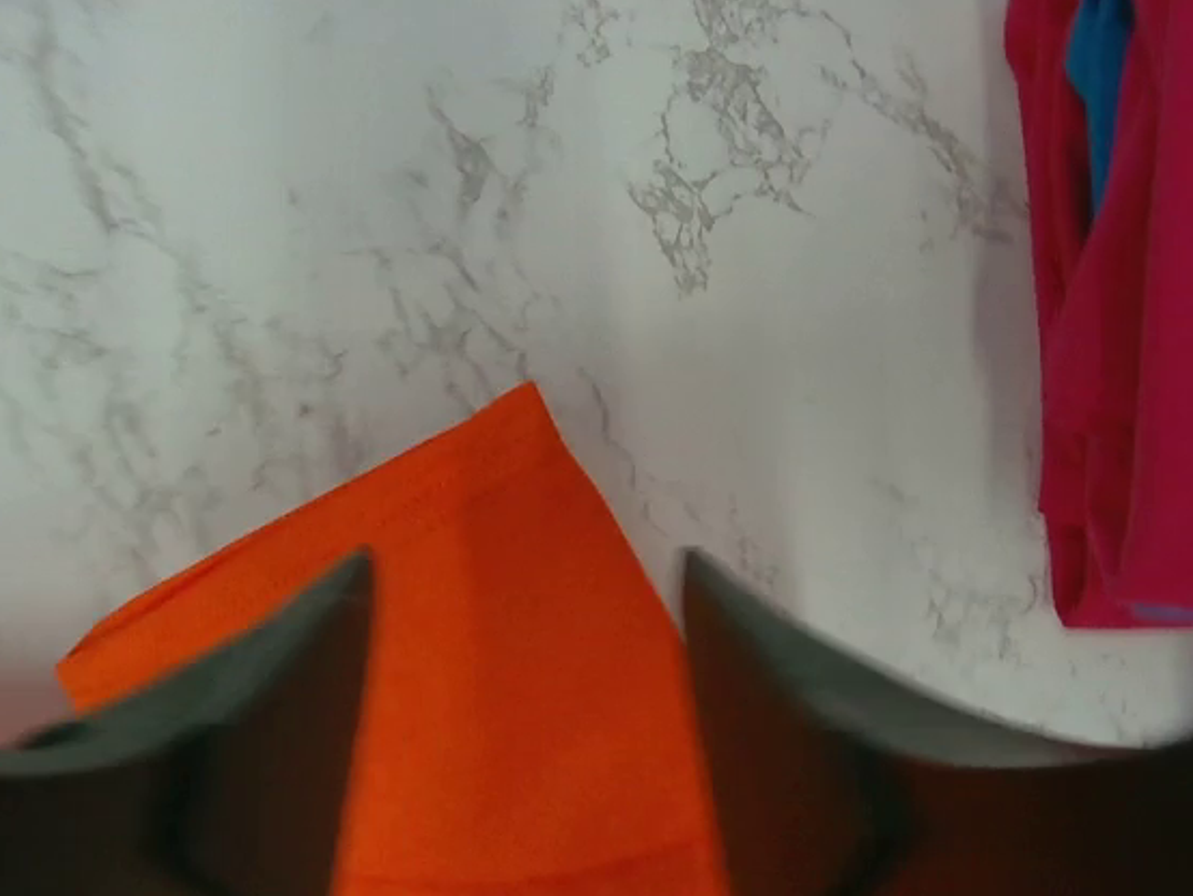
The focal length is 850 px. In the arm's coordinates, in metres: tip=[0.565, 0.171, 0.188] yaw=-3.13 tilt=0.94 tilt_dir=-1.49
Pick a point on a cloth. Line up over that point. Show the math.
Cloth: at (532, 832)
Spot straight below the gripper: (567, 546)
Error right in the picture ≈ -0.012 m
Error up in the picture ≈ -0.103 m
Picture right, in the arm's axes = (cos(yaw), sin(yaw)) = (cos(-3.13), sin(-3.13)) = (-1.000, -0.012)
Picture up, in the arm's axes = (-sin(yaw), cos(yaw)) = (0.012, -1.000)
Move = error right × picture right + error up × picture up = -0.012 × (-1.000, -0.012) + (-0.103) × (0.012, -1.000) = (0.011, 0.103) m
New position = tip + move = (0.565, 0.171) + (0.011, 0.103) = (0.576, 0.274) m
Length of the move = √(0.011² + 0.103²) = 0.104 m
Lined up to begin with (within 0.02 m)? 0.104 ≥ 0.02, so no
